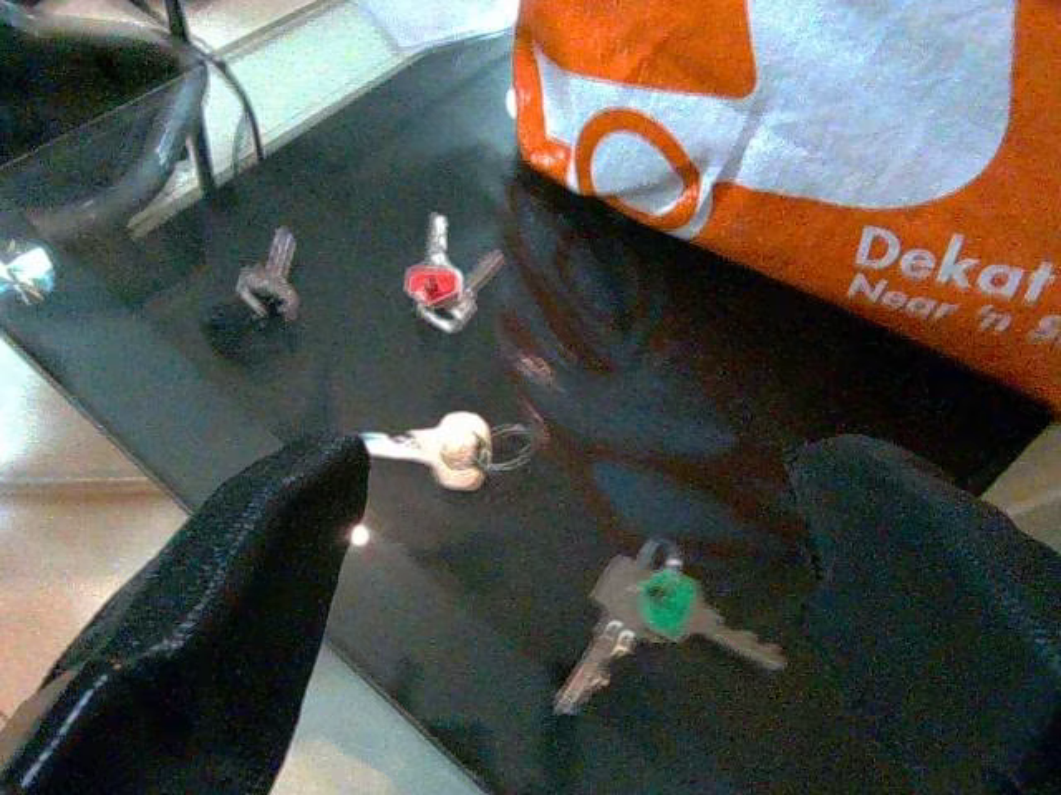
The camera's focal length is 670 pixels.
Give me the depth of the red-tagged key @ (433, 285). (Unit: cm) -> About 27.1 cm
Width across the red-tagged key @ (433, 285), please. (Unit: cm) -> About 2.3 cm
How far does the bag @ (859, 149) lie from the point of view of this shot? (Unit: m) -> About 0.200 m
